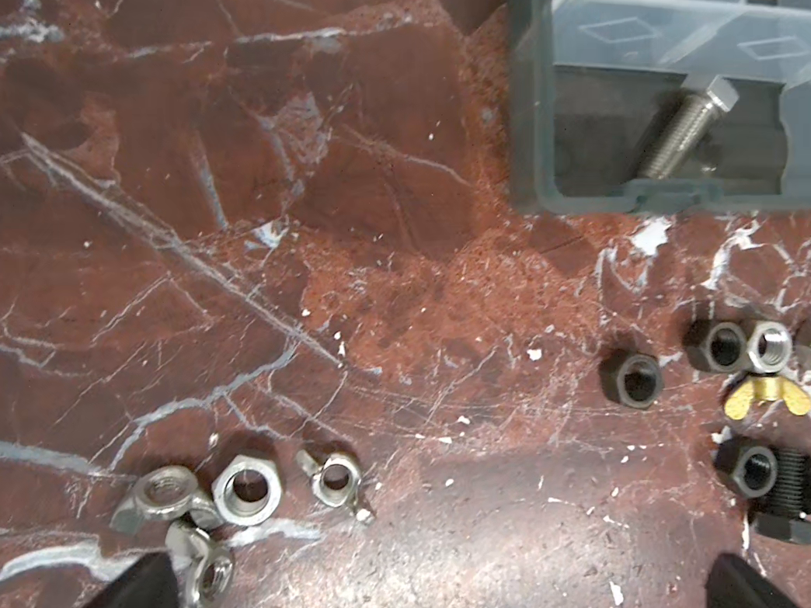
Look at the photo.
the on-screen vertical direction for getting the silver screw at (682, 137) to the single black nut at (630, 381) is down
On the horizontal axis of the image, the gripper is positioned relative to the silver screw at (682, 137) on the left.
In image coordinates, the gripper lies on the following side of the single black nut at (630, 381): left.
